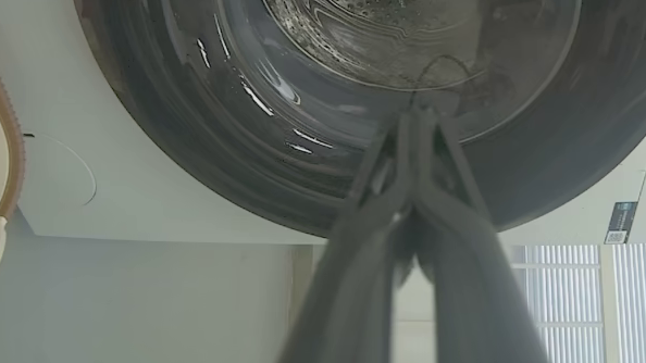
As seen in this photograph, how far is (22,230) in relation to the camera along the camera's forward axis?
0.74m

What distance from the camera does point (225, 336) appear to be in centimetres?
136.1

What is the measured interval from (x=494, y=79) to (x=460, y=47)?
0.146ft

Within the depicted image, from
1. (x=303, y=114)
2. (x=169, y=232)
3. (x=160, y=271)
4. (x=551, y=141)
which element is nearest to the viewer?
(x=551, y=141)

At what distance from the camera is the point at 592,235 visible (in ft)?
1.81

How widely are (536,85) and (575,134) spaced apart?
55 millimetres

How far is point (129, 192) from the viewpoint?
2.108ft

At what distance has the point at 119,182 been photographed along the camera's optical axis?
63.3 cm

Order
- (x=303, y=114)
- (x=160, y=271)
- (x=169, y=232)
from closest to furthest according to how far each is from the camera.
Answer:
(x=303, y=114) < (x=169, y=232) < (x=160, y=271)

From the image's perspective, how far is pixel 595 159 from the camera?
440 millimetres

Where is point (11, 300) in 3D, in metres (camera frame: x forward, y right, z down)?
(0.747, -0.365, 0.136)

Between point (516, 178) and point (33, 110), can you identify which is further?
point (33, 110)

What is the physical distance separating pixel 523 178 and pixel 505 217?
0.144 feet

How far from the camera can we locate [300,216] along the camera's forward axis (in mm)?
548

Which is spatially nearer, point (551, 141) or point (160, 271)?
point (551, 141)

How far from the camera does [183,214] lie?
2.134ft

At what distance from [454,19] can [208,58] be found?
0.714 ft

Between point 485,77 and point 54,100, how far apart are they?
419mm

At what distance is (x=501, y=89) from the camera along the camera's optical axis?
1.530 feet

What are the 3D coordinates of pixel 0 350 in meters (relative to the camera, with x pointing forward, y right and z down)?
(0.737, -0.368, 0.191)

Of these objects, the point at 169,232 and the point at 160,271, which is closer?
the point at 169,232

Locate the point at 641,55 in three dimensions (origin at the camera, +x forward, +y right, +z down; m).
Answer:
(0.372, 0.249, -0.095)

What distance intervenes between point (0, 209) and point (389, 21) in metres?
0.37
